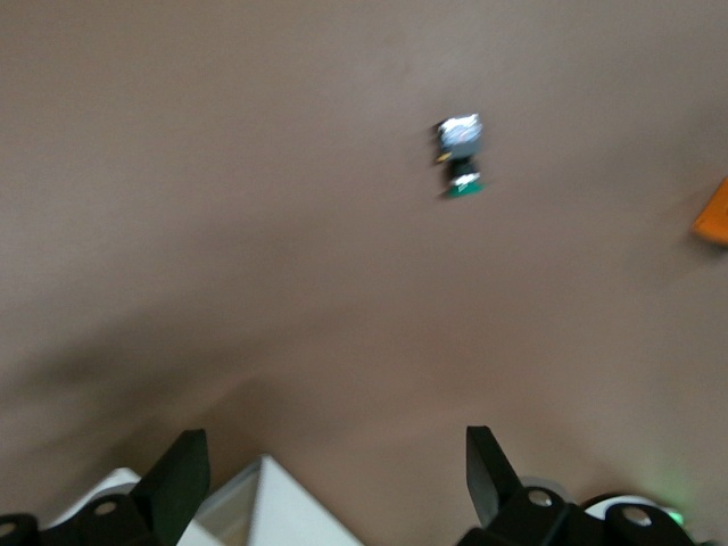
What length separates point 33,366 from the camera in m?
0.486

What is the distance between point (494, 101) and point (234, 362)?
40.8 cm

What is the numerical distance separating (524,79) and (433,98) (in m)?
0.099

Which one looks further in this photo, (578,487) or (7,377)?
(578,487)

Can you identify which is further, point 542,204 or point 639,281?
point 639,281

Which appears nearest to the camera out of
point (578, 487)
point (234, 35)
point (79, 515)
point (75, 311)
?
point (79, 515)

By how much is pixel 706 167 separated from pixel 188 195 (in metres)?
0.585

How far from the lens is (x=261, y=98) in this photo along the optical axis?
0.440m

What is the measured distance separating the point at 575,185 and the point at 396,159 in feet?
0.681

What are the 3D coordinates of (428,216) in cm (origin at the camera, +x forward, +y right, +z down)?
(49.0, 6.8, -6.5)

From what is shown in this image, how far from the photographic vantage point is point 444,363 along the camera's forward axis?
540mm

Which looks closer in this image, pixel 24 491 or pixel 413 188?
pixel 413 188

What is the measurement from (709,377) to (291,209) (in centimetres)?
59.0

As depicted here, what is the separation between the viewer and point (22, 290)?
0.464 meters

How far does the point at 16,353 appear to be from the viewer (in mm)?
480

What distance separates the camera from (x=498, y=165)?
0.483 m

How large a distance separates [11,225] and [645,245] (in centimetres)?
70.3

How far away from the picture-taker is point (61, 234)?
0.454 metres

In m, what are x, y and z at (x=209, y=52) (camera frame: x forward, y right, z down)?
(0.425, -0.152, -0.216)

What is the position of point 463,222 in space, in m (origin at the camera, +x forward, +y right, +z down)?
(0.496, 0.109, -0.059)

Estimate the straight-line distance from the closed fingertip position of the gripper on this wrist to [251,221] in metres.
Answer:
0.348

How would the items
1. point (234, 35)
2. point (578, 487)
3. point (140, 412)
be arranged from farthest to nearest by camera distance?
1. point (578, 487)
2. point (140, 412)
3. point (234, 35)

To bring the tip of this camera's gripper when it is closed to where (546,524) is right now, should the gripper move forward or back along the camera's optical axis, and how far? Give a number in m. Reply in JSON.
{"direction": "back", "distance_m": 0.070}

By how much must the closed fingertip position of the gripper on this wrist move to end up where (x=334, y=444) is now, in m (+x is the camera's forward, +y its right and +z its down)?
(0.390, -0.029, 0.154)

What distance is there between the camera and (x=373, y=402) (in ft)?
1.785

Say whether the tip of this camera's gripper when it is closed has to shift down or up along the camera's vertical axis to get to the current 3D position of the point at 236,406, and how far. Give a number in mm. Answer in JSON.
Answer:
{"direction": "down", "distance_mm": 98}

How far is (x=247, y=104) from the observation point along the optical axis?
0.440 meters
